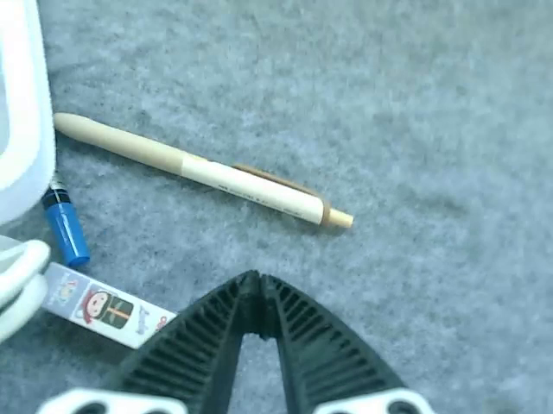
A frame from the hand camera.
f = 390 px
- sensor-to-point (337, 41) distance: 21.0 centimeters
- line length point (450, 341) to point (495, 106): 12.3 centimeters
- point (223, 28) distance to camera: 20.6 centimeters
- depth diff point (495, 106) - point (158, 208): 3.4 centimeters
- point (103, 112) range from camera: 18.4 centimeters
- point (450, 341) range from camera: 16.5 centimeters
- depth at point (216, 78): 19.6 centimeters
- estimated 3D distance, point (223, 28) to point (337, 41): 6.1 centimeters
